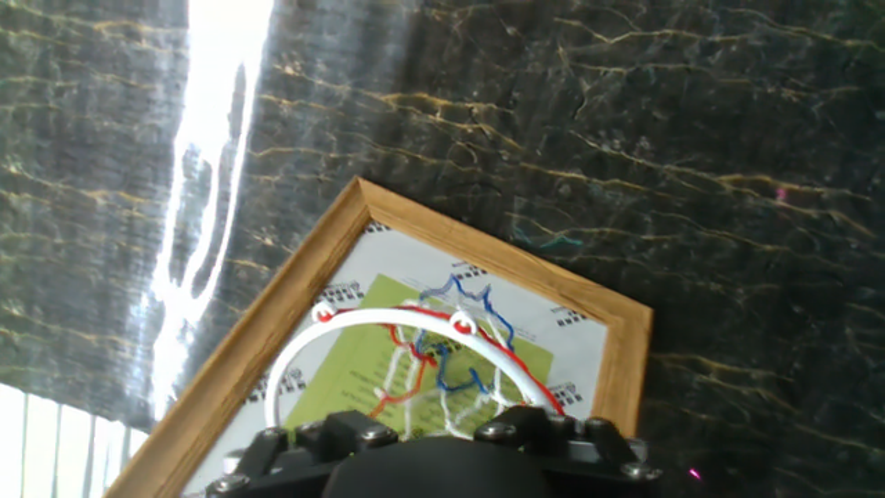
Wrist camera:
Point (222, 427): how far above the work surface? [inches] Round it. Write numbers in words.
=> eight inches
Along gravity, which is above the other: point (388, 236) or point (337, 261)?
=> point (337, 261)
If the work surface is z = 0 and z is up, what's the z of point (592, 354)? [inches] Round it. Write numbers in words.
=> two inches
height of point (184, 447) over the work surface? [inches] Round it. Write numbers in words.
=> nine inches
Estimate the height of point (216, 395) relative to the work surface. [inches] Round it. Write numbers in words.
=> eight inches
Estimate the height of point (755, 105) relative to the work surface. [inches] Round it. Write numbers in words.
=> zero inches
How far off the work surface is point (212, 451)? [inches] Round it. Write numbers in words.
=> eight inches
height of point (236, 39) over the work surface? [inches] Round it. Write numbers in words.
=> zero inches
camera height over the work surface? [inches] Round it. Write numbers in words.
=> nineteen inches
